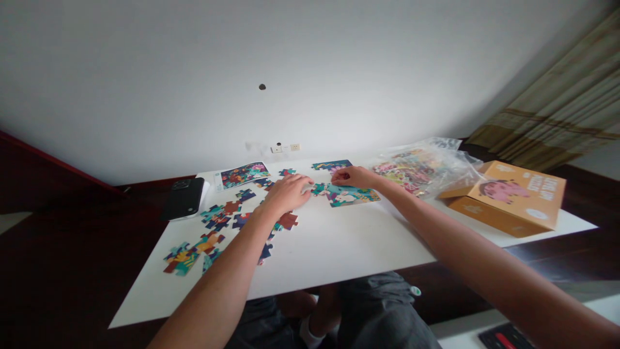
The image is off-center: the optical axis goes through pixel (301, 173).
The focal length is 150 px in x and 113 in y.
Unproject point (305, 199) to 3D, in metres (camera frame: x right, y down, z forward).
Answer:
(0.009, 0.083, 0.360)

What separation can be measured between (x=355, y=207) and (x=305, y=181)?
0.153 m

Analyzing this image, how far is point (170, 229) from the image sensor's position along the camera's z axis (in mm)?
364

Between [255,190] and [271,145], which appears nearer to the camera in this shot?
[255,190]

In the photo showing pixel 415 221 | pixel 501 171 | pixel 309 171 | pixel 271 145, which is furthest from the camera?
pixel 309 171

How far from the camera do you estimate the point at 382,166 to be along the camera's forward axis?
0.458 m

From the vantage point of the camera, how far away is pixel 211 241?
33.0cm

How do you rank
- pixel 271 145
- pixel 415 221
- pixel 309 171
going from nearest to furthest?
pixel 415 221 < pixel 271 145 < pixel 309 171

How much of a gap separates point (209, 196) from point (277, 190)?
0.824ft

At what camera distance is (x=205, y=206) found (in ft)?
1.358

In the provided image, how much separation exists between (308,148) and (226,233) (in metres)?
1.201

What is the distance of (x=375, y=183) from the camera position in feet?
1.135

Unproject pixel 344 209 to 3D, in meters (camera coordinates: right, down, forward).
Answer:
(0.104, 0.117, 0.371)

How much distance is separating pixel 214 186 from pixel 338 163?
42.5cm

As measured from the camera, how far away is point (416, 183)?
39.9 centimetres

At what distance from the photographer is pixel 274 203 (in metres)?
0.306

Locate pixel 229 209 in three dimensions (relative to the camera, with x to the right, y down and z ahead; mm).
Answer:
(-192, 125, 399)

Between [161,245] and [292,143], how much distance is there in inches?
48.12

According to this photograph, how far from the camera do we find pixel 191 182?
44.7 cm

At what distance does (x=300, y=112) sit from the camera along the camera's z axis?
4.073ft

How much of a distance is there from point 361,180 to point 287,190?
0.185 m

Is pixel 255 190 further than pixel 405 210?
Yes

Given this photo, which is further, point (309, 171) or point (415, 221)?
point (309, 171)
